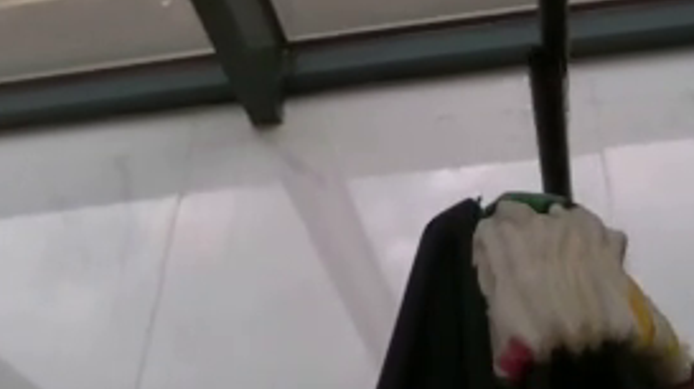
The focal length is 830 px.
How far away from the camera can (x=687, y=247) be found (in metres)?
1.03

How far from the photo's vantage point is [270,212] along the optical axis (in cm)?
120.1

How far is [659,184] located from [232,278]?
59.2 cm

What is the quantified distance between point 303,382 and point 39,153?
646mm

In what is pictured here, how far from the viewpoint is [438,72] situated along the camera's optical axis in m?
1.27

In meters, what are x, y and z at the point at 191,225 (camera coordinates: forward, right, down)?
(1.223, -0.221, 0.047)

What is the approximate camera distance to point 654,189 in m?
1.08

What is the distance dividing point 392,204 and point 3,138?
698mm

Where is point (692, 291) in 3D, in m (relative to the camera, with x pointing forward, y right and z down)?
(0.995, 0.430, 0.120)

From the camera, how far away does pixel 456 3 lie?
50.72 inches

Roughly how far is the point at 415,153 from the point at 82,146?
0.55m

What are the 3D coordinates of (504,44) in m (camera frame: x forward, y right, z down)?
(1.238, 0.236, -0.221)

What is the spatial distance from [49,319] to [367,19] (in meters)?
0.65

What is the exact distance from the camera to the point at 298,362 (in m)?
1.05

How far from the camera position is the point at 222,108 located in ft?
4.41

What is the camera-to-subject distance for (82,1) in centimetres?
134.5

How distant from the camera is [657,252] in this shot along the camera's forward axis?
1033 mm

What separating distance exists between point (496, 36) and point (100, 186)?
647 millimetres
